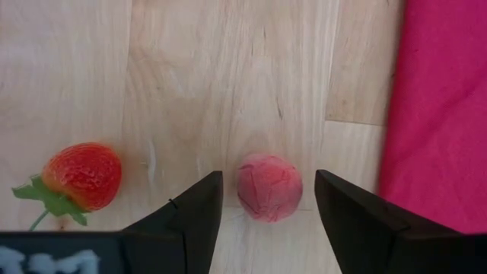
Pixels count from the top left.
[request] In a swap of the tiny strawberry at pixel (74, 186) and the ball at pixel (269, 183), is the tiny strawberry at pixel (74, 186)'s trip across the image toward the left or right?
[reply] Right
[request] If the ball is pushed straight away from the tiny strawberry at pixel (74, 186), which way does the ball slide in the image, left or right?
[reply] Right
